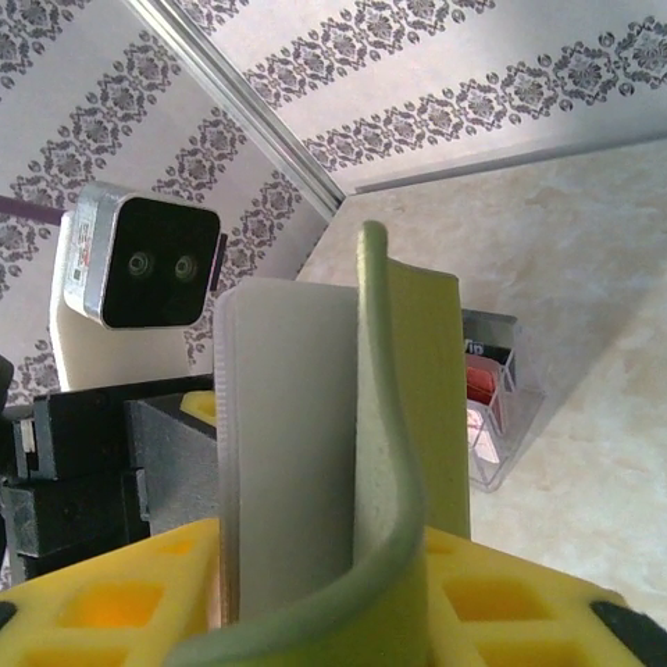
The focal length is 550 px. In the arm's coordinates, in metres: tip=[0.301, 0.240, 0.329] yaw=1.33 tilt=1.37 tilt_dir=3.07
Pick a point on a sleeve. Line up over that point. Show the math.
Sleeve: at (288, 445)
Going straight down, the gripper lands at: (304, 545)
Error right in the image ≈ 0.009 m (measured in the arm's xy plane; from this camera angle, the point appears left of the landing spot)
Error up in the image ≈ 0.008 m
Image right, in the arm's axes = (cos(yaw), sin(yaw)) = (cos(1.33), sin(1.33)) = (0.238, 0.971)
Image up, in the arm's axes = (-sin(yaw), cos(yaw)) = (-0.971, 0.238)
Move = error right × image right + error up × image up = 0.009 × (0.238, 0.971) + 0.008 × (-0.971, 0.238) = (-0.006, 0.011) m
Goal = tip + move = (0.301, 0.240) + (-0.006, 0.011) = (0.295, 0.251) m
Length of the move = √((-0.006)² + 0.011²) = 0.013 m
Already lined up (within 0.02 m)? 0.013 < 0.02, so yes
